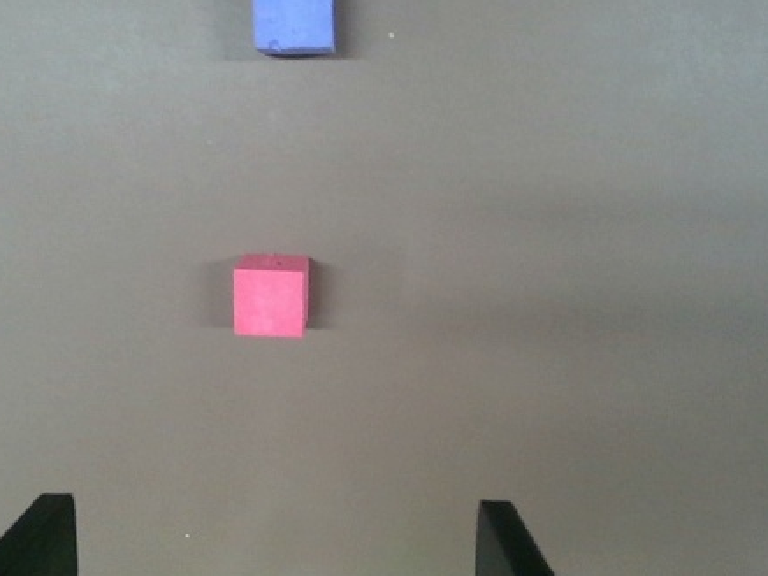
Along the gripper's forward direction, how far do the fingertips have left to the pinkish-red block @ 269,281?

about 41.7 centimeters

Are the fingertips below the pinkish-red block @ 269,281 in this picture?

yes

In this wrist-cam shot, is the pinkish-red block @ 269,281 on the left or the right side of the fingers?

left

